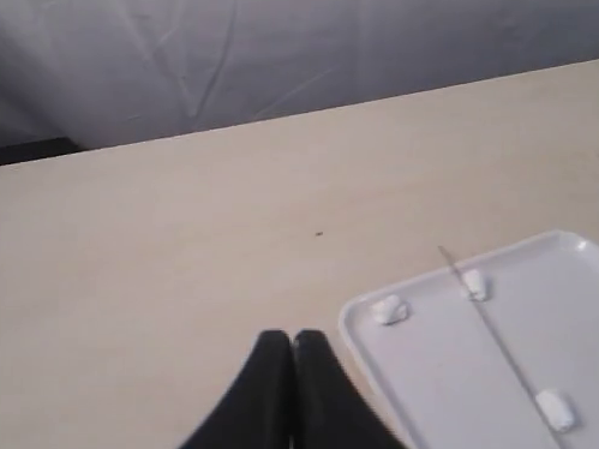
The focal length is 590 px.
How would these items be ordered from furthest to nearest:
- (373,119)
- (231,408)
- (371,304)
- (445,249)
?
(373,119), (445,249), (371,304), (231,408)

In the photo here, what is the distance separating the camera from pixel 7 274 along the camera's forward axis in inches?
21.36

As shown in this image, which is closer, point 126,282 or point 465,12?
point 126,282

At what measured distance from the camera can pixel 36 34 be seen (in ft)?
2.361

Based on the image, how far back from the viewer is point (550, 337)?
49.1 centimetres

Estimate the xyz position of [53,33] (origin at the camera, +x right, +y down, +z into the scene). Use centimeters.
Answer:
(-30.2, -23.5, 72.2)

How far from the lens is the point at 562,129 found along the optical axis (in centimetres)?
70.8

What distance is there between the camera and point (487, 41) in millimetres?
884

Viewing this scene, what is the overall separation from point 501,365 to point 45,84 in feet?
2.143

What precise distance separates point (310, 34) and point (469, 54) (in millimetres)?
260

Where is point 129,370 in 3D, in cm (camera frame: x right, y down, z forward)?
(-13.5, 11.6, 47.1)

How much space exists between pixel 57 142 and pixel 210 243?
1.516 ft

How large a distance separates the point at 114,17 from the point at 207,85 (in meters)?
0.150

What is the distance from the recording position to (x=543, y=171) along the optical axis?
65.0 centimetres

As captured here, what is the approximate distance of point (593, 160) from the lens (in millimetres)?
664

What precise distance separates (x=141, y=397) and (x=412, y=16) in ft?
2.038

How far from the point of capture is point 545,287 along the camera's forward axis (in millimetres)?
530

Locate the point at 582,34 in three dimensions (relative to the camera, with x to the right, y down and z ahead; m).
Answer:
(0.436, -0.293, 0.923)

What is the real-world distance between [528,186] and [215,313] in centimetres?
35.7

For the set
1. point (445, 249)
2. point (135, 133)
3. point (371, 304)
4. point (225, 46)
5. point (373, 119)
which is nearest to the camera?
point (371, 304)

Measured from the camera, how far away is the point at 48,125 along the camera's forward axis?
85.8cm

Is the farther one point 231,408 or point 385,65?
point 385,65

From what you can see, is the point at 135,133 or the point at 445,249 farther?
the point at 135,133
